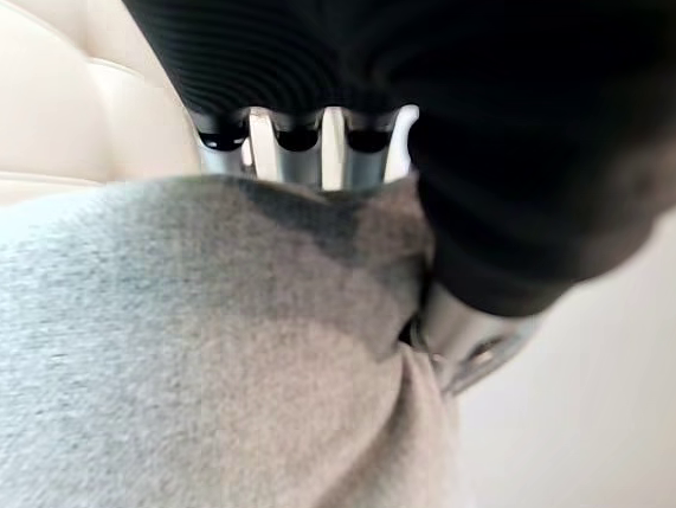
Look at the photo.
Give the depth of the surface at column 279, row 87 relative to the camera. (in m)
0.079 m.
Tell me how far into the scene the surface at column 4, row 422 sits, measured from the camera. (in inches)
2.9 in.
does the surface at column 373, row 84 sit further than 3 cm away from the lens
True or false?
True.
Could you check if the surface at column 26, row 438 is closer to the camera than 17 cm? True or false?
True.
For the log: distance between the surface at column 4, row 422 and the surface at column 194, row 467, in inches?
1.5 in.
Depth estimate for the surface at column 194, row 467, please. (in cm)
8.2 cm.
